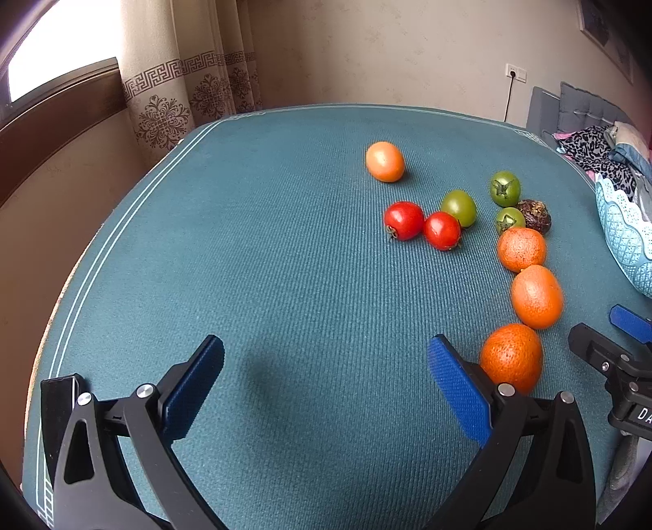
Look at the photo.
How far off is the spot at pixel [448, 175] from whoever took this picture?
234 millimeters.

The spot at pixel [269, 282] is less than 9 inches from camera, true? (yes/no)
Yes.

